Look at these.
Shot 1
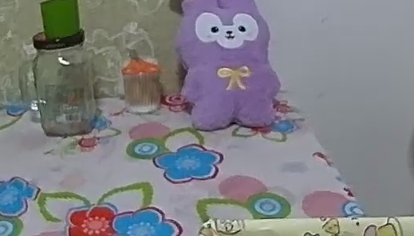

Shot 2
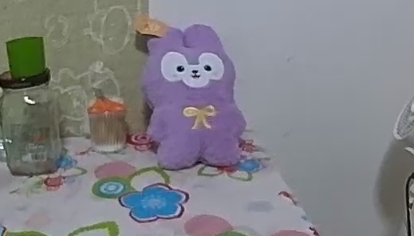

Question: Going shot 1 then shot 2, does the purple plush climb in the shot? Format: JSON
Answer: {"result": "no"}

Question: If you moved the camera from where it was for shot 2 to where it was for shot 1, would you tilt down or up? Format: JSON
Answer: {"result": "down"}

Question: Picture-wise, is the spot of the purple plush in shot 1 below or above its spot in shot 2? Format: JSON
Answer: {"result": "above"}

